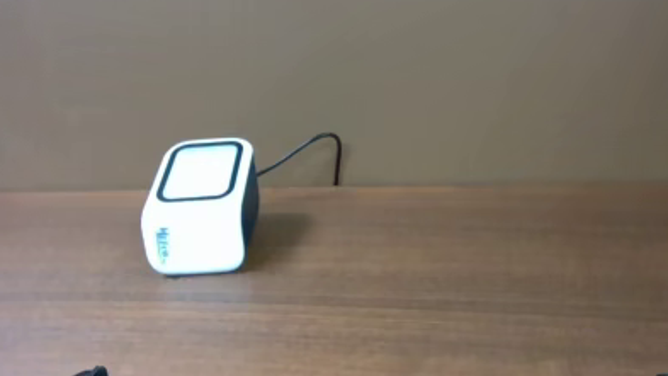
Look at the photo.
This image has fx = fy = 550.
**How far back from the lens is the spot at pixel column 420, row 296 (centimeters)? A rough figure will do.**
43 centimeters.

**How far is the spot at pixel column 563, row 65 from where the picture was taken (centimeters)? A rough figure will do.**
54 centimeters.

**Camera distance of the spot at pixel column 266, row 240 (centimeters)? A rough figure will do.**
55 centimeters.

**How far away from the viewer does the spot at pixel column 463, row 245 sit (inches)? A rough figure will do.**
20 inches.

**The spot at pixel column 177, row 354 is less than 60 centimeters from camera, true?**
Yes.

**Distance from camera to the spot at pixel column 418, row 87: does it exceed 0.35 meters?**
Yes.

